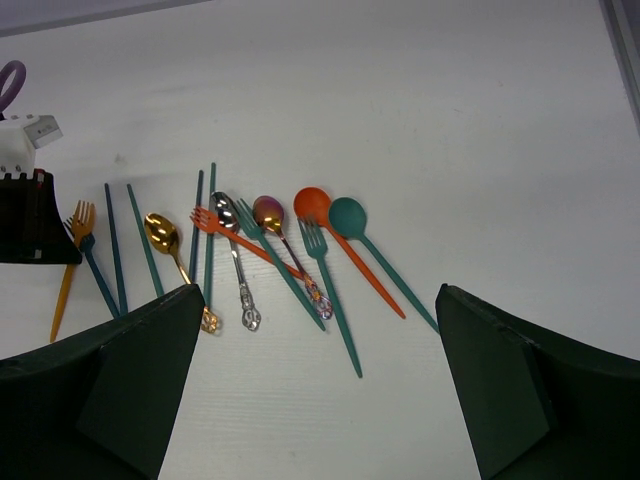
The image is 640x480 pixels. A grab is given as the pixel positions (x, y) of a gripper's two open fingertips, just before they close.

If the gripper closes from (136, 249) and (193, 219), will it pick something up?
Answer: Yes

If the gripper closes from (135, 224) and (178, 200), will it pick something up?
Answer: No

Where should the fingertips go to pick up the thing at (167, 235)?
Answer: [[146, 245], [183, 223]]

